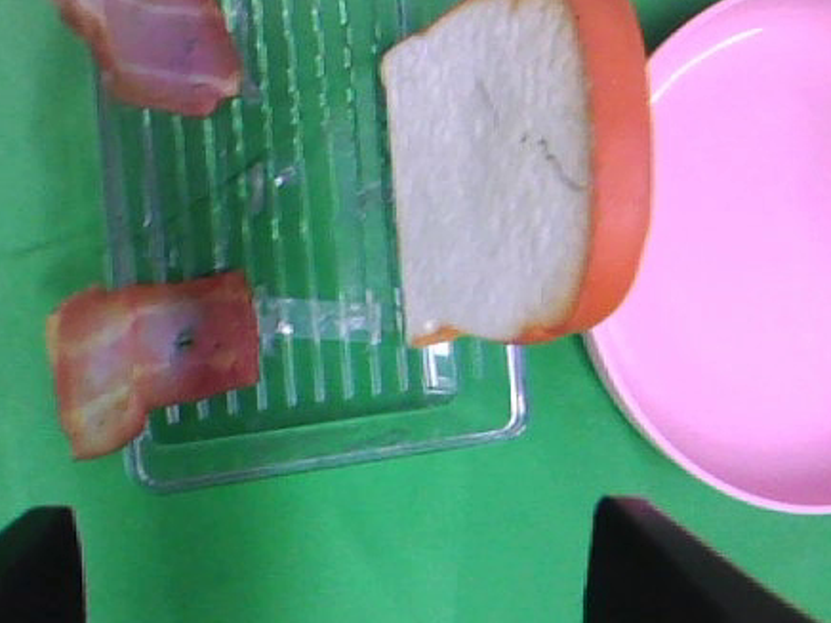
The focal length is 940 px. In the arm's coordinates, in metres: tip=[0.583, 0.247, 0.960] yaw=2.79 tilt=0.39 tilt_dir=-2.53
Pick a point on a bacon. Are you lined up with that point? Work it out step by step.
Bacon: at (155, 31)
Where the gripper would land: (177, 382)
Error right in the image ≈ -0.008 m
Error up in the image ≈ 0.124 m
Image right, in the arm's axes = (cos(yaw), sin(yaw)) = (cos(2.79), sin(2.79)) = (-0.939, 0.344)
Image up, in the arm's axes = (-sin(yaw), cos(yaw)) = (-0.344, -0.939)
Move = error right · image right + error up · image up = -0.008 · (-0.939, 0.344) + 0.124 · (-0.344, -0.939) = (-0.035, -0.119) m
Target = tip + move = (0.583, 0.247) + (-0.035, -0.119) = (0.548, 0.128) m
Length of the move = √((-0.035)² + (-0.119)²) = 0.124 m
Lined up (within 0.02 m)? 0.124 ≥ 0.02, so no
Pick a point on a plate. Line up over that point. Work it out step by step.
Plate: at (774, 345)
Where the gripper would land: (177, 382)
Error right in the image ≈ 0.244 m
Error up in the image ≈ 0.013 m
Image right, in the arm's axes = (cos(yaw), sin(yaw)) = (cos(2.79), sin(2.79)) = (-0.939, 0.344)
Image up, in the arm's axes = (-sin(yaw), cos(yaw)) = (-0.344, -0.939)
Move = error right · image right + error up · image up = 0.244 · (-0.939, 0.344) + 0.013 · (-0.344, -0.939) = (-0.234, 0.072) m
Target = tip + move = (0.583, 0.247) + (-0.234, 0.072) = (0.349, 0.319) m
Length of the move = √((-0.234)² + 0.072²) = 0.245 m
Lined up to begin with (within 0.02 m)? 0.245 ≥ 0.02, so no
